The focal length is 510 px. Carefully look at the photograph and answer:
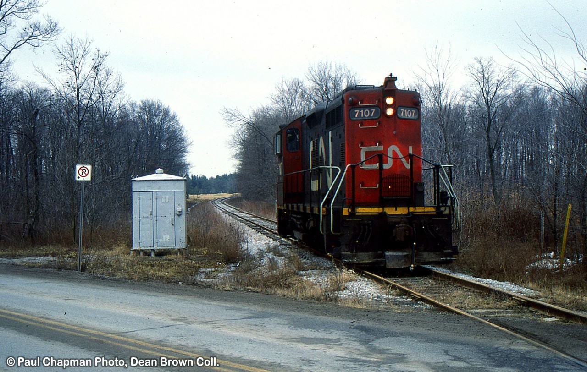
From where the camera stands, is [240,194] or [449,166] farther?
[240,194]

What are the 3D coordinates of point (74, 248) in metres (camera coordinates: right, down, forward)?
(-7.62, 2.17, 17.62)

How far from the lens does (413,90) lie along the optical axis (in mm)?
11859

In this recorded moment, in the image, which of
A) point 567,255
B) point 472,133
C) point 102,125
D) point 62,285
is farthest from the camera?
point 472,133

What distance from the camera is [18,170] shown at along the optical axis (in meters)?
35.0

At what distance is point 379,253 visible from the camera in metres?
10.8

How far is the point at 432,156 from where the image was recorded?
75.8 feet

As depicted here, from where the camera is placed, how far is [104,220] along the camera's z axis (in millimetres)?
23594

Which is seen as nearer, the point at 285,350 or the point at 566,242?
the point at 285,350

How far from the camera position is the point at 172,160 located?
56438mm

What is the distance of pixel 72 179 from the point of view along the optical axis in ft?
65.2

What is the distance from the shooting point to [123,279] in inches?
443

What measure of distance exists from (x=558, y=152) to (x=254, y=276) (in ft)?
25.6

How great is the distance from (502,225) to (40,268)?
13.4 metres

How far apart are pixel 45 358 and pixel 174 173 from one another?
5471 centimetres

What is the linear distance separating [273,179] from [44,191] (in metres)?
21.8

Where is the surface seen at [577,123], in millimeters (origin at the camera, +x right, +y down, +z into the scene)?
(6396, -1412, 11453)

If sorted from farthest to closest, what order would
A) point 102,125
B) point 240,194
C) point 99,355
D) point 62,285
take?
point 240,194, point 102,125, point 62,285, point 99,355

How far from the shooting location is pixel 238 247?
14.8 m

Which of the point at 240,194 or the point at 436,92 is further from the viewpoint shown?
the point at 240,194

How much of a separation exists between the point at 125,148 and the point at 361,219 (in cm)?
3329

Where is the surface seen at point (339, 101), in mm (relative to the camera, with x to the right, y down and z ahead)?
(1066, -1965, 11859)

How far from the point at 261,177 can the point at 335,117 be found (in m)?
37.0
